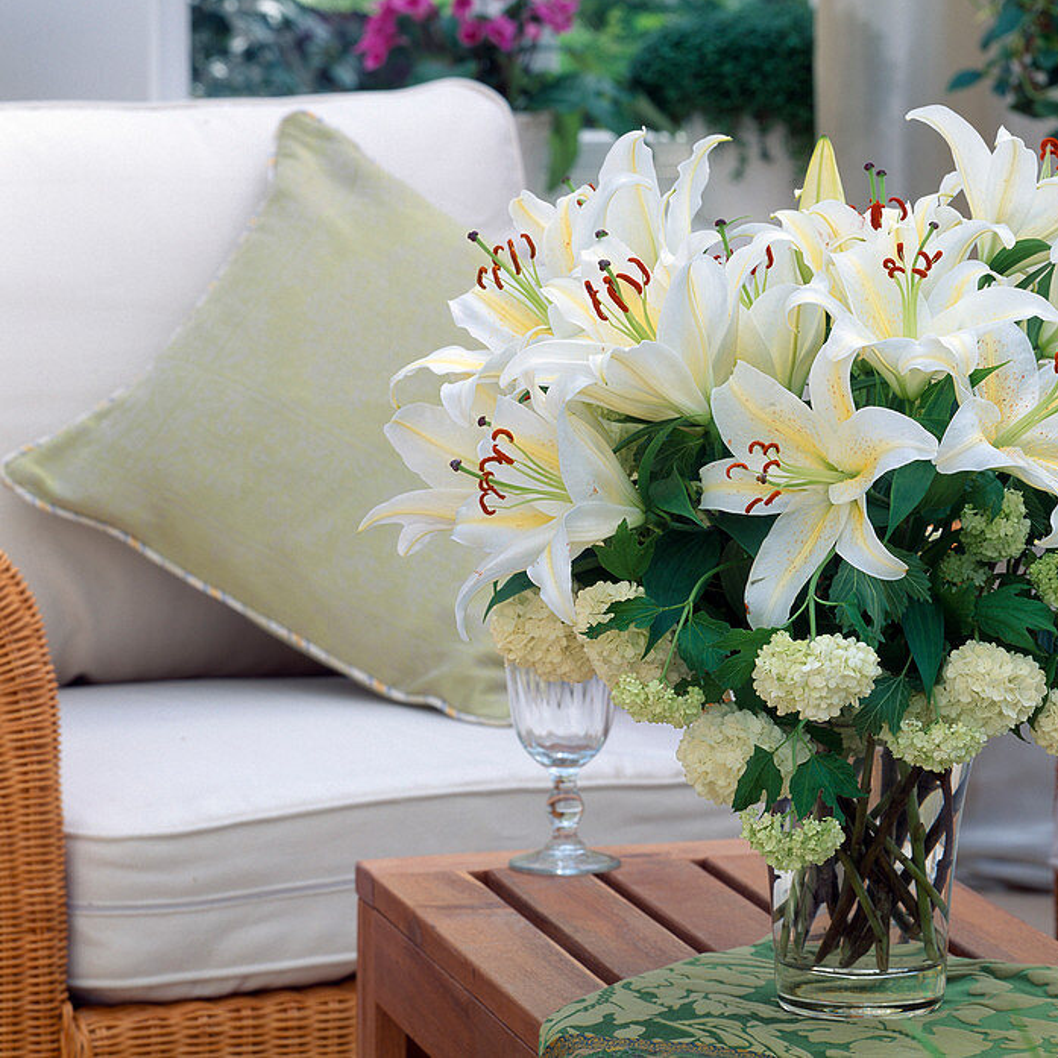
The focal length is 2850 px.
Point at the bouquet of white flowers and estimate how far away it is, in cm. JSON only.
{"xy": [855, 481], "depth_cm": 171.9}
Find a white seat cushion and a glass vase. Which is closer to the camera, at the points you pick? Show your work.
White seat cushion: at (295, 818), depth ≈ 257.3 cm
Glass vase: at (872, 896), depth ≈ 187.3 cm
Compare the depths: 187.3 < 257.3
Closer to the camera: glass vase
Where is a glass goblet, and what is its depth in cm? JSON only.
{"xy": [563, 755], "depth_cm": 224.8}
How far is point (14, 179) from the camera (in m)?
2.99
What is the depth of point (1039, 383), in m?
1.75
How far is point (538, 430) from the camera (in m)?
1.79
